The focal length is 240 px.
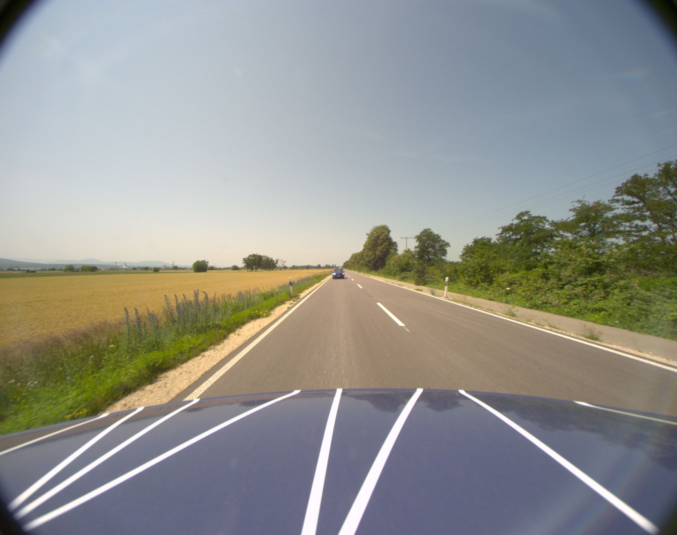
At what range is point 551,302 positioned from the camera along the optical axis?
10196 mm

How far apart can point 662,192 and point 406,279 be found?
27341 mm

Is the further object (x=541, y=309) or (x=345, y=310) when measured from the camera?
(x=541, y=309)

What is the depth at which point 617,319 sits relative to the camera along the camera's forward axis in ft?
24.2

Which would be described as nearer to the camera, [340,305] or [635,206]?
[340,305]

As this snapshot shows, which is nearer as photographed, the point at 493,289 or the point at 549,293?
the point at 549,293

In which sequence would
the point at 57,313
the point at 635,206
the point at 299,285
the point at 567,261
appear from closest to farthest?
the point at 567,261, the point at 57,313, the point at 299,285, the point at 635,206

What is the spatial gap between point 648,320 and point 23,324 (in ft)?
74.6

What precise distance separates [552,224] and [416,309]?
4350 centimetres

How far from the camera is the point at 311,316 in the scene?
8271 millimetres

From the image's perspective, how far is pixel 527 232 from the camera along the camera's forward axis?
44.9 metres

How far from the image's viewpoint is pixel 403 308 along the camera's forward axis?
939 cm

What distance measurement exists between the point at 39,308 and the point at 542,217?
6173 cm

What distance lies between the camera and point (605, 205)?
33356 millimetres

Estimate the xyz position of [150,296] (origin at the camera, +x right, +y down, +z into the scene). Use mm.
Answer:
(-15645, 2185, 19617)

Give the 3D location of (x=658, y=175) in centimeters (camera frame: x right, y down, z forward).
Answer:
(3575, -1058, 2670)

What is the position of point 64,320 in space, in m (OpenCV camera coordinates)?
(-12.43, 2.27, 10.72)

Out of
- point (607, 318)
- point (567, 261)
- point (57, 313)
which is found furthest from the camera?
point (57, 313)

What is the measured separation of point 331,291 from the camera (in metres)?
16.6

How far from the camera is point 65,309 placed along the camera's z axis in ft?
45.0

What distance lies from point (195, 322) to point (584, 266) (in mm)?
15375

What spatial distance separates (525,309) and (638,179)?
3067 cm

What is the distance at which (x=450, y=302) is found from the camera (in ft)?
40.0
